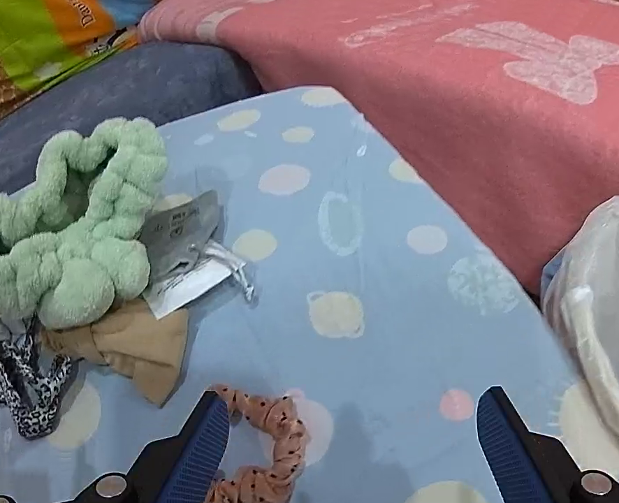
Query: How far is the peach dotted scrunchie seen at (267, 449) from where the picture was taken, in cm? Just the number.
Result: 21.2
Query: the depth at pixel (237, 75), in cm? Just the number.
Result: 76.5
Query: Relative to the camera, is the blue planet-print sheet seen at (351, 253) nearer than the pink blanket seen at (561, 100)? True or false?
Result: True.
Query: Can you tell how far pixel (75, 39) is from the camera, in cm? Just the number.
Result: 82.6
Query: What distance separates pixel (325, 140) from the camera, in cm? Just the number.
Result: 42.2
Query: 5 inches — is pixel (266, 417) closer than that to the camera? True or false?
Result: False.
